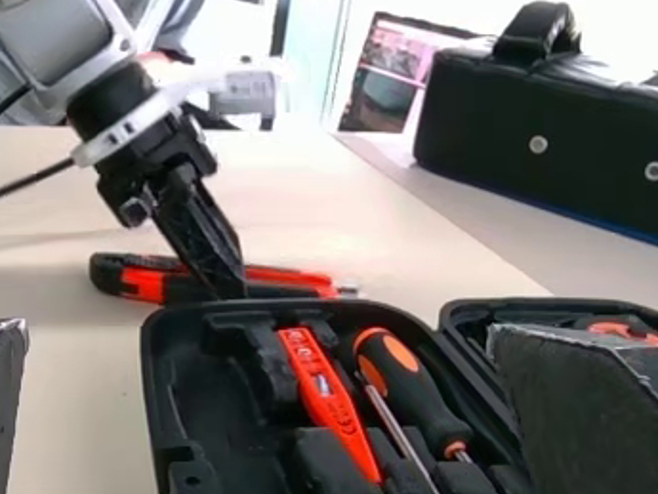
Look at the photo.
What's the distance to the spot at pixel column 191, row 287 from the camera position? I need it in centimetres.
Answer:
approximately 38.5 centimeters
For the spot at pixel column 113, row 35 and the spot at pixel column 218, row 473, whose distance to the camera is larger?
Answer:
the spot at pixel column 113, row 35
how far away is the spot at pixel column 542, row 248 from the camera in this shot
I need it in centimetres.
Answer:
approximately 56.2 centimeters
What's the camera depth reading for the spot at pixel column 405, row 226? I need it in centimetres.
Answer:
approximately 57.9 centimeters
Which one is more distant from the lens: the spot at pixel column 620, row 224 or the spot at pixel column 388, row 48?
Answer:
the spot at pixel column 388, row 48
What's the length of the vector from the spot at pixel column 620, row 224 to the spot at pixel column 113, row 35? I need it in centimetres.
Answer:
approximately 40.4 centimeters
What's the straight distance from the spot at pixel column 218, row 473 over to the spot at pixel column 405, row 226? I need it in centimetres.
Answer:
approximately 34.1 centimeters
